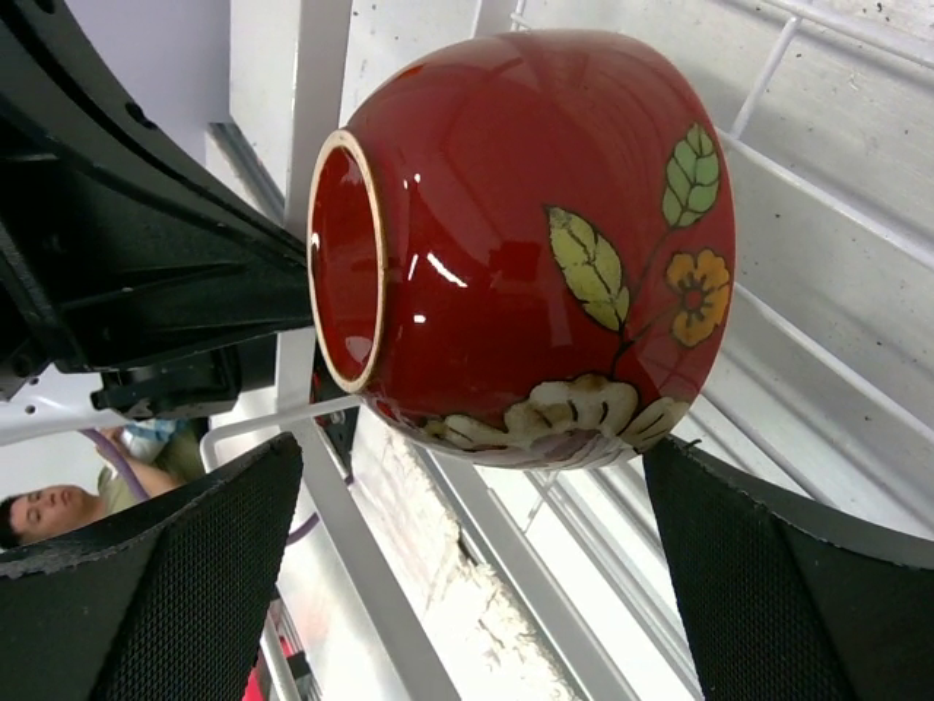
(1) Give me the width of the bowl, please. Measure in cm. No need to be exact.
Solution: 9 centimeters
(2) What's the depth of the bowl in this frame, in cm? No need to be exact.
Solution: 9 centimeters
